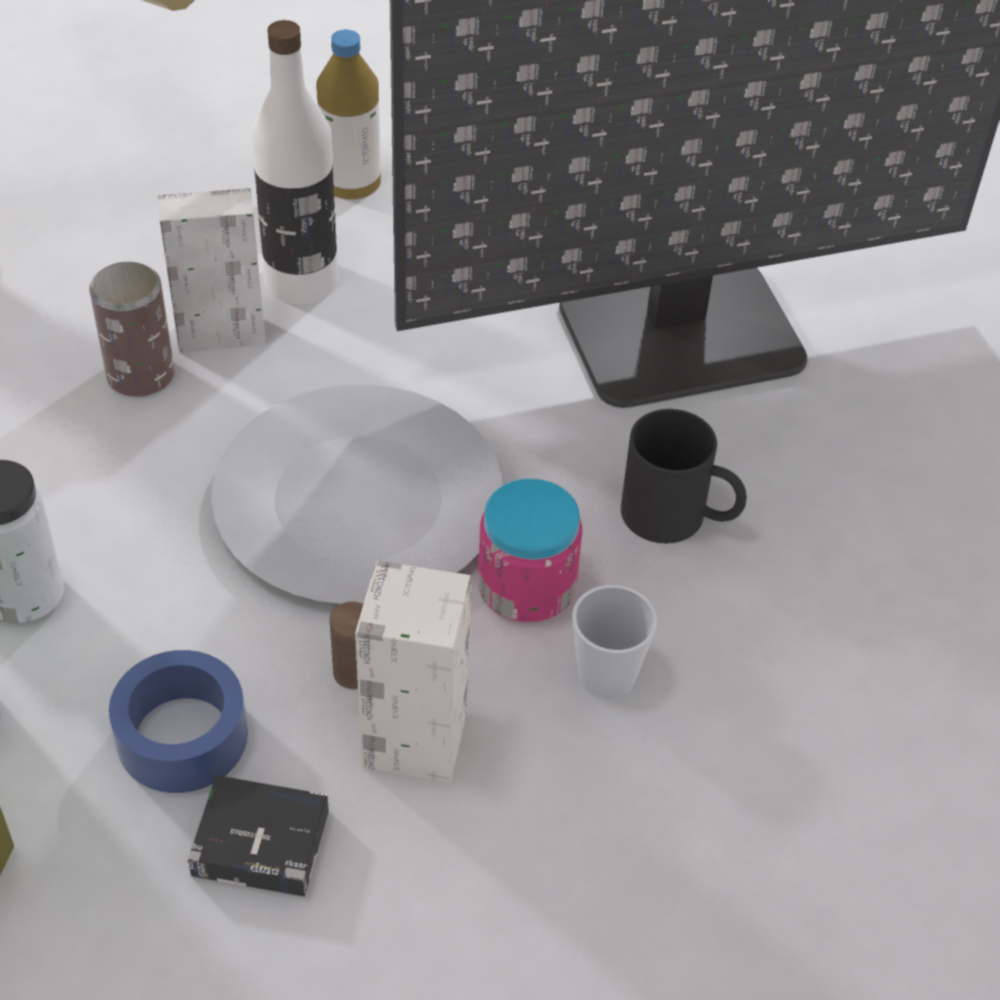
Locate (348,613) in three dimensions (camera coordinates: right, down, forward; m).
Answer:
(-0.124, 0.093, 1.424)

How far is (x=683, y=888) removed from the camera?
4.451 feet

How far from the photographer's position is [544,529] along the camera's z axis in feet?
4.780

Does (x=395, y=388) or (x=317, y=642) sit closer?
(x=317, y=642)

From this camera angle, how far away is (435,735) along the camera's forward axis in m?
1.362

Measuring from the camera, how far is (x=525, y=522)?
57.53 inches

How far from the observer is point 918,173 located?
1.681 m

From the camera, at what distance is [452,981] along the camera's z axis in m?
1.300

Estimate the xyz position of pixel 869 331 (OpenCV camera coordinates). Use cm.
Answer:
(37.7, -17.2, 177.6)

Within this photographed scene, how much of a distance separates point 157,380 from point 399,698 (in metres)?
0.498

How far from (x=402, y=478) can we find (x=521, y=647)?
0.217m

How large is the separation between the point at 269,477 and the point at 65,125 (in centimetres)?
59.1

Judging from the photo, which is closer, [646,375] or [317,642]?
[317,642]

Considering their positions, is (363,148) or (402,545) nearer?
(402,545)

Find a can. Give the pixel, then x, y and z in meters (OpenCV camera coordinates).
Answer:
(132, 328), at (-0.339, -0.158, 1.608)

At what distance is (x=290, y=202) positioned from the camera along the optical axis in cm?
167.3

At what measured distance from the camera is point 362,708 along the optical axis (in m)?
1.351

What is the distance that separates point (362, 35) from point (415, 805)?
3.471 feet
